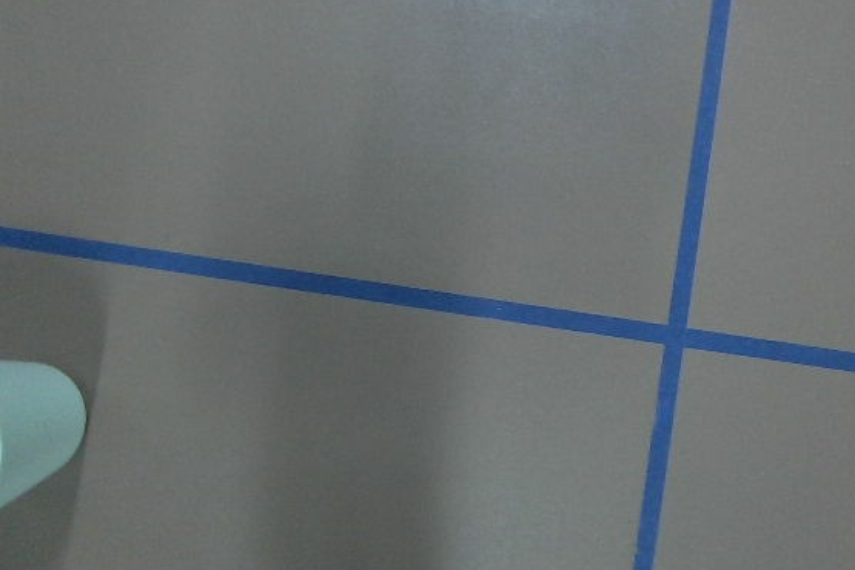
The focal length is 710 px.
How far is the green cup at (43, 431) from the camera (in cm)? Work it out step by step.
True size: about 5.4 cm
Edge pixels: (43, 364), (43, 479)
Size in the image = 479 - 364 = 115 px
Depth = focal length * true size / size in the image = 710 * 5.4 / 115 = 33.3 cm
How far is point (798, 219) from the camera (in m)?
0.375
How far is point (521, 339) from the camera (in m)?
0.367
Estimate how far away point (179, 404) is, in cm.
36.1
